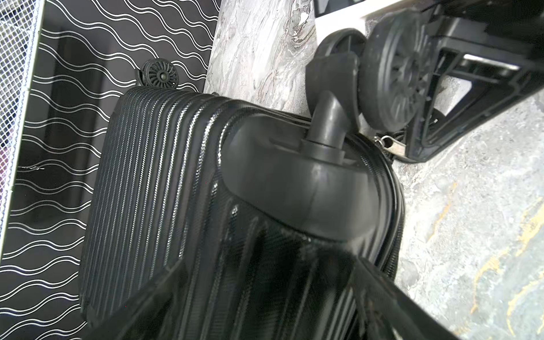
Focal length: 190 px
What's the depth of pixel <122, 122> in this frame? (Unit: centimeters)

22 cm.

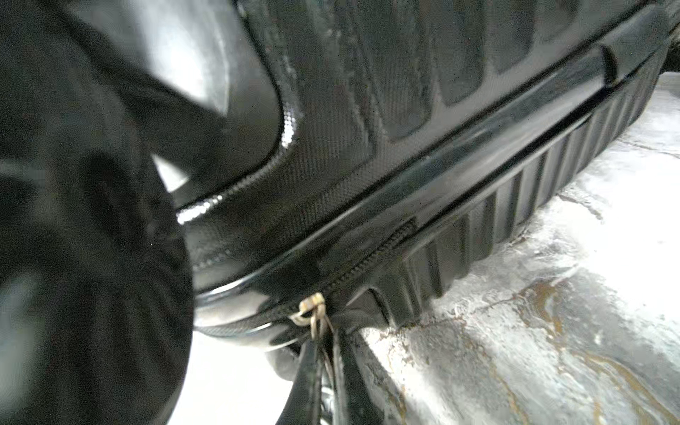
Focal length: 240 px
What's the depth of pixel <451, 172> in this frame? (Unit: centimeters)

9 cm.

